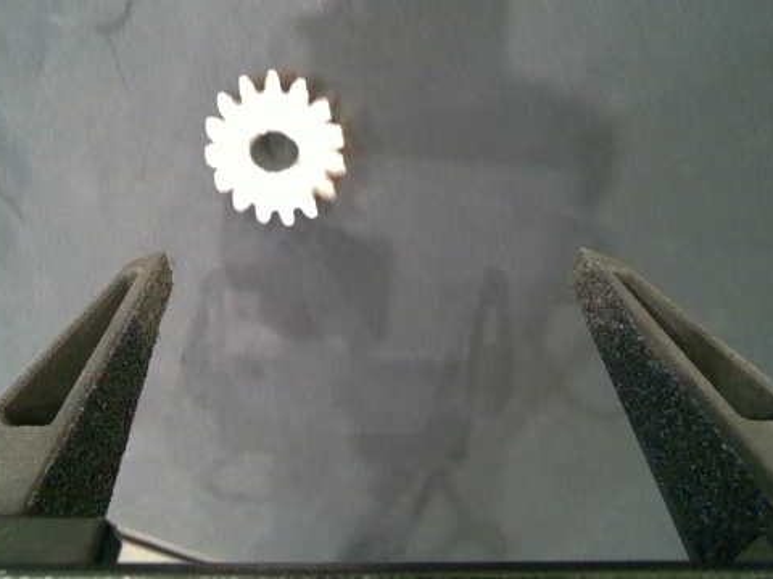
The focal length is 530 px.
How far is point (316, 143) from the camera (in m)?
0.153
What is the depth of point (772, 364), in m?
0.186
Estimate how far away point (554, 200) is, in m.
0.171
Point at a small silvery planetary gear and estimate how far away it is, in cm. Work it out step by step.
Pixel: (274, 158)
Edges: (274, 71), (274, 211)
Size in the image = 211 - 71 = 140 px
Physical size ~ 4.1 cm
Distance = focal length * physical size / size in the image = 530 * 4.1 / 140 = 15.5 cm
